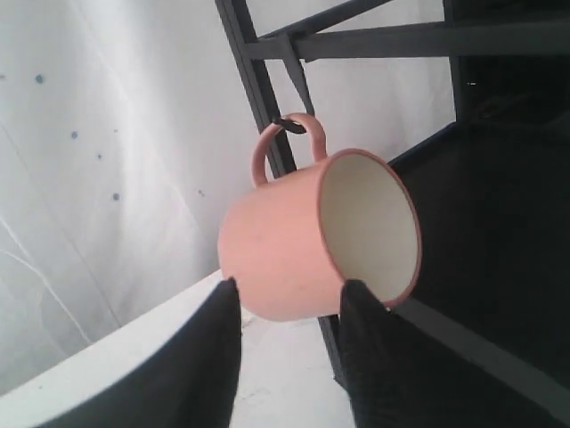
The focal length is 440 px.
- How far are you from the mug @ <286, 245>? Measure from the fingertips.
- 101 millimeters away.
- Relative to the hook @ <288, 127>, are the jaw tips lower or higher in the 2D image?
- In the 2D image, the jaw tips appear lower than the hook @ <288, 127>.
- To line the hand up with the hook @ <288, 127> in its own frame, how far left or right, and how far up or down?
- Shift 1 millimeter to the right and 20 millimeters up.
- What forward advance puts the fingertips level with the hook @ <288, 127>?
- It's 146 millimeters.
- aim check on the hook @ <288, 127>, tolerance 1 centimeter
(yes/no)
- no
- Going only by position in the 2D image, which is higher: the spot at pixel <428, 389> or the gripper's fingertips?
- The gripper's fingertips are higher in the 2D image.
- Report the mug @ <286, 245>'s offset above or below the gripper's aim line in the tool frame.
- The TCP, moving up or down in the end effector's frame to center on the mug @ <286, 245>, needs to go 30 millimeters down.
